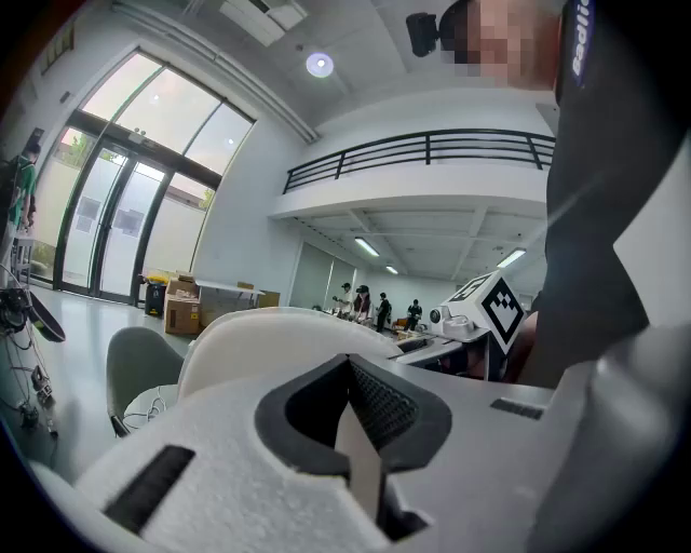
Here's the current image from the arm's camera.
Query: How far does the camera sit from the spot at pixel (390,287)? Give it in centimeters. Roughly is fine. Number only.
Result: 630
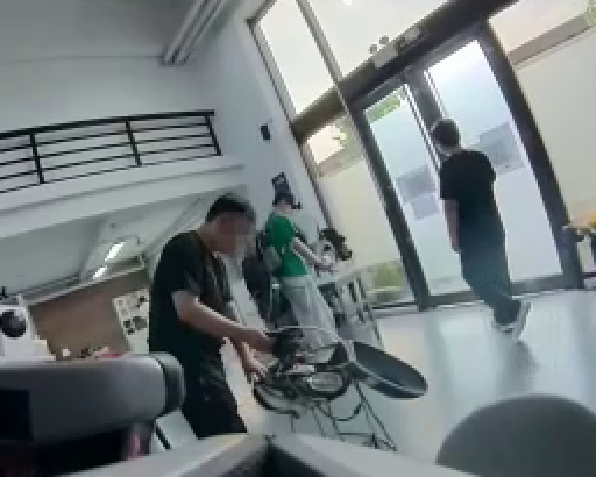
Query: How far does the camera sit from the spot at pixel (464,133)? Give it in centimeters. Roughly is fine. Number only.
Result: 311
